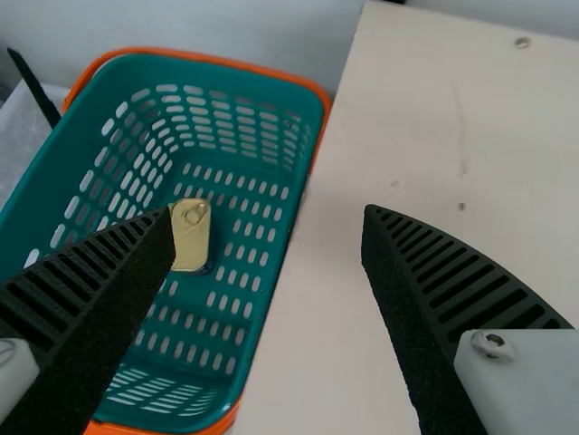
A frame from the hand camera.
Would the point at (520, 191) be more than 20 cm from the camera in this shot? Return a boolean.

true

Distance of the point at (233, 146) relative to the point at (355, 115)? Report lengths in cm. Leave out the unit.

26.4

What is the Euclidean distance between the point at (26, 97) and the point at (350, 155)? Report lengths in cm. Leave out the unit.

62.0

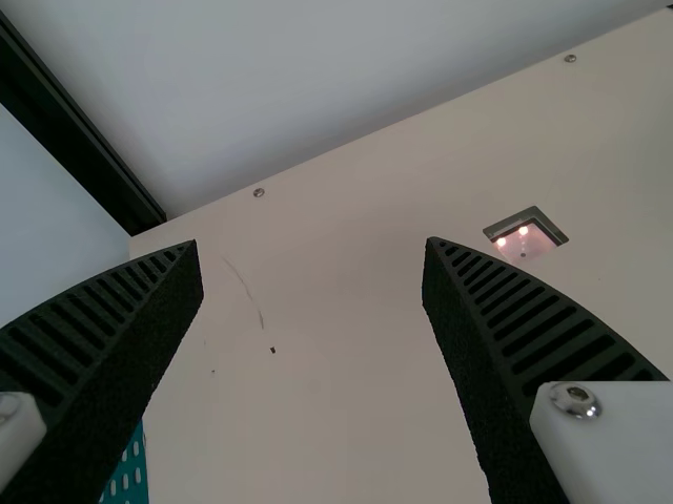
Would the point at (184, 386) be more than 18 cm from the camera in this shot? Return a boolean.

true

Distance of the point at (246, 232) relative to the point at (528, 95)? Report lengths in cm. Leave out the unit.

38.6

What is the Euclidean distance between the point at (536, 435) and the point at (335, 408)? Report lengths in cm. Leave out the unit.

28.8

